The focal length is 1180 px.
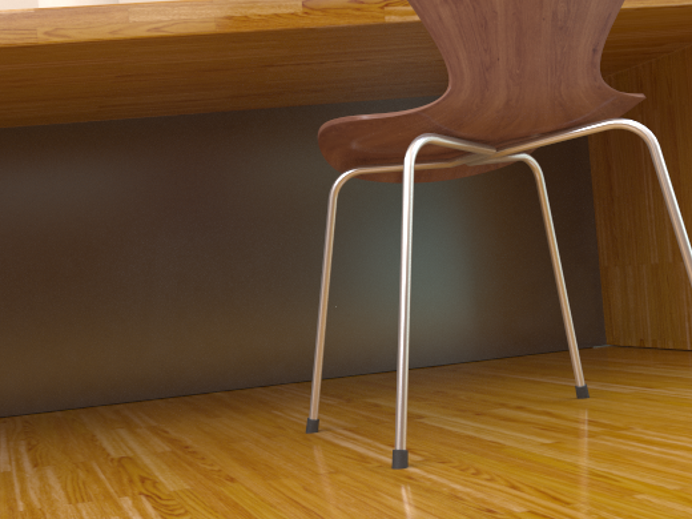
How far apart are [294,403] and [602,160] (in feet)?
3.08

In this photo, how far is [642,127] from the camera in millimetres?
1418

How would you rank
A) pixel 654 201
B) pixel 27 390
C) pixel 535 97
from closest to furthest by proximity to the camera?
pixel 535 97 → pixel 27 390 → pixel 654 201

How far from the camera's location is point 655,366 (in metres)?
2.09

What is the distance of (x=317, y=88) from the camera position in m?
2.22

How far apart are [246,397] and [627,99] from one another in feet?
3.34

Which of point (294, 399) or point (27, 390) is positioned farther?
point (27, 390)

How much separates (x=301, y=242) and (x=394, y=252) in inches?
7.8

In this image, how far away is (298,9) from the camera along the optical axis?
5.46ft

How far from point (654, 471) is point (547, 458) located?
0.47 ft

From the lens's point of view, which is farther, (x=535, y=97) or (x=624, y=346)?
(x=624, y=346)

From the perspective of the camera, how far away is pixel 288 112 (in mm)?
2407

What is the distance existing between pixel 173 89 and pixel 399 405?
0.95 meters

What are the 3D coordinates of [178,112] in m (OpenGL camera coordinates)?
(-0.33, 0.29, -2.31)

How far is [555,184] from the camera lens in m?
2.57

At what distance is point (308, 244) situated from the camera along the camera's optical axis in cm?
241

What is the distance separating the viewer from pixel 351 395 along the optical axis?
6.73 feet

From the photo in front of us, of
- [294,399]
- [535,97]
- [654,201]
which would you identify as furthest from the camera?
[654,201]

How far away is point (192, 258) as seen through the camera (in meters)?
2.34

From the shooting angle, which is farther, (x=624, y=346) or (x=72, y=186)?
(x=624, y=346)

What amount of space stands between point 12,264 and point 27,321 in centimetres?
11

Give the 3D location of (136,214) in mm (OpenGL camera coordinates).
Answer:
(-413, 89, -2310)

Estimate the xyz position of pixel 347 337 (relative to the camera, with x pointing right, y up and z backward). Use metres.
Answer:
(0.00, -0.16, -2.43)
